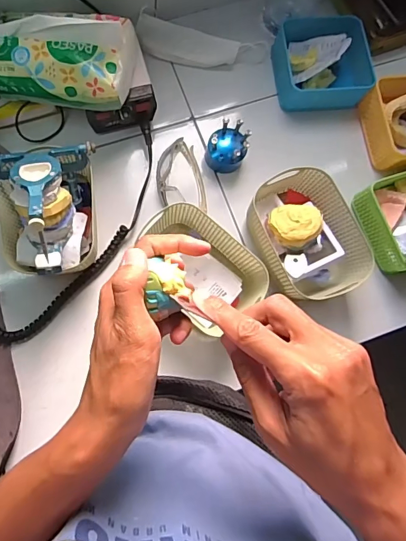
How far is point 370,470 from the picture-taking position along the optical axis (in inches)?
10.36

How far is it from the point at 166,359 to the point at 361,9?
0.643 meters

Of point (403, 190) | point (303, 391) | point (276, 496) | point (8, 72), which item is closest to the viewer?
point (303, 391)

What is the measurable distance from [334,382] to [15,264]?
426 mm

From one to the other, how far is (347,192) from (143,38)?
447 mm

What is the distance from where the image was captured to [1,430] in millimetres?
545

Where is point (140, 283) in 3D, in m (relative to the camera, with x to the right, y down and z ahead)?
(-0.040, 0.006, 0.260)

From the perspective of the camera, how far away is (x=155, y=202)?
631mm

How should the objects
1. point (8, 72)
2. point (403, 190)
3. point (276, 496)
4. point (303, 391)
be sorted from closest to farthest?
point (303, 391), point (276, 496), point (8, 72), point (403, 190)

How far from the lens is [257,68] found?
68.6cm

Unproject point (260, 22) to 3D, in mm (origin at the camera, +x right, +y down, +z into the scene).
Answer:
(97, -428, 681)

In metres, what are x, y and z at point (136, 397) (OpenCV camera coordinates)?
(-0.040, 0.072, 0.251)

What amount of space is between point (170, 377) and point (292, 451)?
9.61 inches

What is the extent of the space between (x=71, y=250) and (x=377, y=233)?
16.98 inches

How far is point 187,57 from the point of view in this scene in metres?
0.657

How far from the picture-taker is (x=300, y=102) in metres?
0.646

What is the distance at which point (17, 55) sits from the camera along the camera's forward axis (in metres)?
0.482

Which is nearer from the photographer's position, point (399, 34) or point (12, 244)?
point (12, 244)

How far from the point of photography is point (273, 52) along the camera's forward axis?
2.175ft

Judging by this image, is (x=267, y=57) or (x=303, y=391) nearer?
(x=303, y=391)

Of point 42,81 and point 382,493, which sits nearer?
point 382,493

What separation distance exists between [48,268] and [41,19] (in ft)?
1.034

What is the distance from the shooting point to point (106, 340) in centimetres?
25.9
